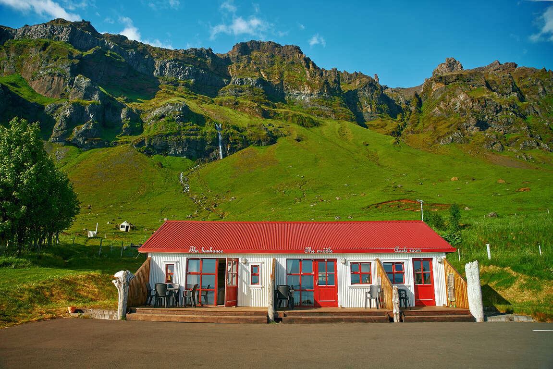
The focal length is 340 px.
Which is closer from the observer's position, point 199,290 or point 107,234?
point 199,290

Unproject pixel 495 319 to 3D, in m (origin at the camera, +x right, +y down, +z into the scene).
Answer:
(11.20, 6.93, 17.48)

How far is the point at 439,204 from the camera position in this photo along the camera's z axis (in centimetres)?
6975

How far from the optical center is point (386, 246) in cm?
2150

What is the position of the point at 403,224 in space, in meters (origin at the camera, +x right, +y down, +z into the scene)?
(9.39, 2.94, 25.28)

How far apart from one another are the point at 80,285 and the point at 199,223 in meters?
9.12

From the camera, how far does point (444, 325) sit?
16047 mm

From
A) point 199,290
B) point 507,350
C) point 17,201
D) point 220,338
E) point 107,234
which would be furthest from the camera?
point 107,234

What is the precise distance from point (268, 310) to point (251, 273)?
3856mm

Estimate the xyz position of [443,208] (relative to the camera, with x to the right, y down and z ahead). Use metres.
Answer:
(32.75, 4.77, 67.06)

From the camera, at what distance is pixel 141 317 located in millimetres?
17578

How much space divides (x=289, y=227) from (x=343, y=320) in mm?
9088

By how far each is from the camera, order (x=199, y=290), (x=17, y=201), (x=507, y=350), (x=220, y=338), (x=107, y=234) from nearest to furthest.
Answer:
(x=507, y=350), (x=220, y=338), (x=199, y=290), (x=17, y=201), (x=107, y=234)

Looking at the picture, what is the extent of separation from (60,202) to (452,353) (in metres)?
39.5

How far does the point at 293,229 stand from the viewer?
25047mm

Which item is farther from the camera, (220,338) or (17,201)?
(17,201)

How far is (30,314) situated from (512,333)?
22.0 metres

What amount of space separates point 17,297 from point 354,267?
19.5 meters

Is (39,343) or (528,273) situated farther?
(528,273)

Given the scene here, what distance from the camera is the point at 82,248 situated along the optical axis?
42.5m

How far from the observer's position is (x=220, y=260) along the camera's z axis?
21938 mm

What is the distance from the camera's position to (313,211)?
249ft

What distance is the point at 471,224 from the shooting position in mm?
45156
